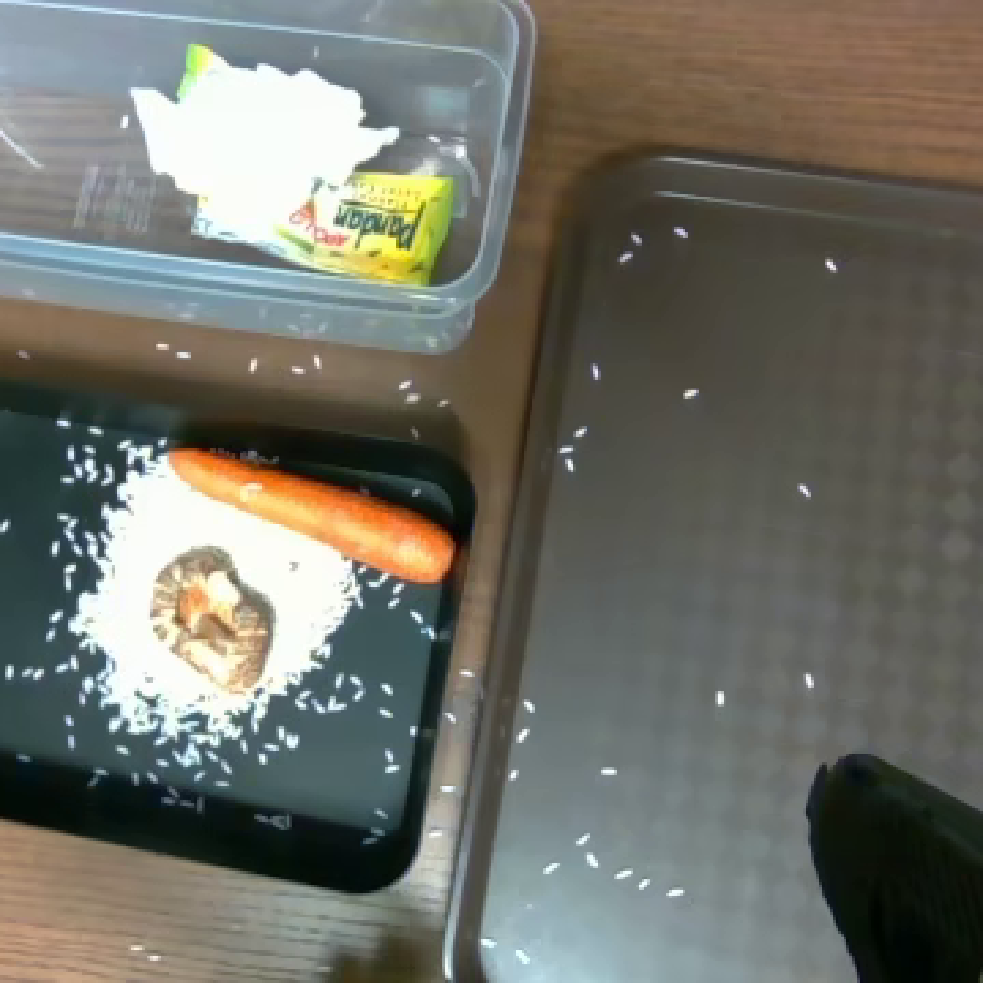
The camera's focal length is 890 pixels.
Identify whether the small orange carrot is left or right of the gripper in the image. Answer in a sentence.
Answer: From the hand's current position, the small orange carrot is to the left.
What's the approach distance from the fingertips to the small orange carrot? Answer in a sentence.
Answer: Counting only the direction the gripper points, the small orange carrot is ahead of the jaw tips by 11 inches.
